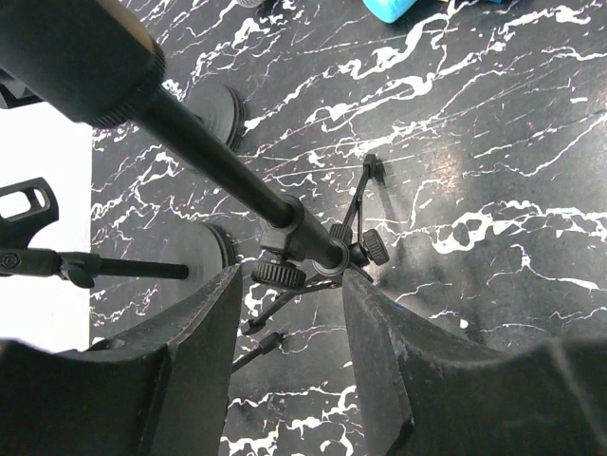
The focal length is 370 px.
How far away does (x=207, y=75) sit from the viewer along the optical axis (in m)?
0.470

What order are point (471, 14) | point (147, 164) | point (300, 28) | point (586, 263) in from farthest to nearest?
point (147, 164)
point (300, 28)
point (471, 14)
point (586, 263)

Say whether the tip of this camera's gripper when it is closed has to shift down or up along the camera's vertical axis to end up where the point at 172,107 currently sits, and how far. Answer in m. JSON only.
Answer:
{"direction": "up", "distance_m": 0.044}

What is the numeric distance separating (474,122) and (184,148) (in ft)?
0.825

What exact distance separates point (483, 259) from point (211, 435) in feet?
0.724

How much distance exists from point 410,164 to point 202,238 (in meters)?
0.225

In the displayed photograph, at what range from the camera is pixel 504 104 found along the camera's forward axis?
0.263 m

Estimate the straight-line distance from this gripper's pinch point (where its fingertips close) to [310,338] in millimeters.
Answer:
191

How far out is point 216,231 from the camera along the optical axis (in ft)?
1.306

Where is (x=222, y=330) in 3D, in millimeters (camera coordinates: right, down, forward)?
(-22, 30, 111)

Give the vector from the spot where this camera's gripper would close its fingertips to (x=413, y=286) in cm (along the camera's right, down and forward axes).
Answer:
(9.0, 2.4, 13.1)

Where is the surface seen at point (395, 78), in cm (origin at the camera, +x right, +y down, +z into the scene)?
(8.5, -13.0, 31.6)

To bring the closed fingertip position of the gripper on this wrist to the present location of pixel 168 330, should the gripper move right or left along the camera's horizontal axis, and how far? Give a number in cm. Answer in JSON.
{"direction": "left", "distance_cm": 2.7}

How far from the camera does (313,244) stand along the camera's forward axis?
6.69 inches

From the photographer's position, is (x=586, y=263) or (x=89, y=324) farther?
(x=89, y=324)

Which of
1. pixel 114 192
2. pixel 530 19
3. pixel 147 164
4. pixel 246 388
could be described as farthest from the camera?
pixel 114 192

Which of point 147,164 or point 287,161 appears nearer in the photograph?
point 287,161

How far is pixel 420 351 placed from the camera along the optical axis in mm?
68

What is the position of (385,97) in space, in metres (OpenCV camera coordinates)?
(0.077, -0.115, 0.319)

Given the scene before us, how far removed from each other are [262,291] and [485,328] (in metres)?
0.197

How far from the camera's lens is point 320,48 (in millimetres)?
369

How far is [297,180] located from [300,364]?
0.169 meters

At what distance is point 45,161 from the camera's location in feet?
1.848

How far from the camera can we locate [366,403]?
103 mm

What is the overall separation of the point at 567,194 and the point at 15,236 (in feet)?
1.250

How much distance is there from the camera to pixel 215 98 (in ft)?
1.419

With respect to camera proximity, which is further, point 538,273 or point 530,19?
point 530,19
